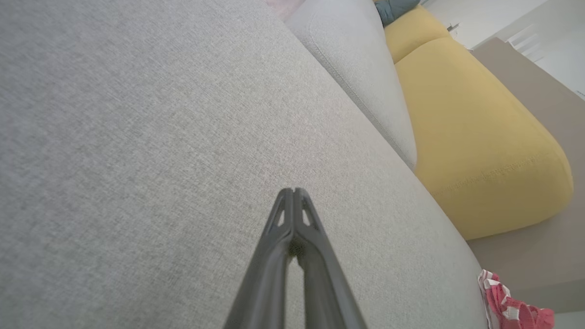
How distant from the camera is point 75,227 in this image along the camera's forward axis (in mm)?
101

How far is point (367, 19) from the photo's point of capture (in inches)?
49.06

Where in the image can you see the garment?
(508,311)

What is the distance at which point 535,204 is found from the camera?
648 mm

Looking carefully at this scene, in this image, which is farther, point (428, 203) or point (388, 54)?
point (388, 54)

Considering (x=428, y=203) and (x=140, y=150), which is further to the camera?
(x=428, y=203)

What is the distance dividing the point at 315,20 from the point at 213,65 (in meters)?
0.54

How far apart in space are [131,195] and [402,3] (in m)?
2.56

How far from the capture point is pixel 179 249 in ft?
0.41

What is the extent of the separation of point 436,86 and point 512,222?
2.088ft

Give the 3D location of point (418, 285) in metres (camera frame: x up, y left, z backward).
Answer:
(-0.147, -0.154, -0.277)

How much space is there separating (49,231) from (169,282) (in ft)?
0.18

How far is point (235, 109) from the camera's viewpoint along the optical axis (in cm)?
19.3

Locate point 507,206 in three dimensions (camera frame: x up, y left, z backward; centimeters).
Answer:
(-12.2, -63.3, -67.1)

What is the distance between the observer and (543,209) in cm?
65.5

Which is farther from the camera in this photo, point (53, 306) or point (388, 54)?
point (388, 54)

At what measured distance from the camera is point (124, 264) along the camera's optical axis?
10.8 centimetres

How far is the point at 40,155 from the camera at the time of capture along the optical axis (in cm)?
10.2
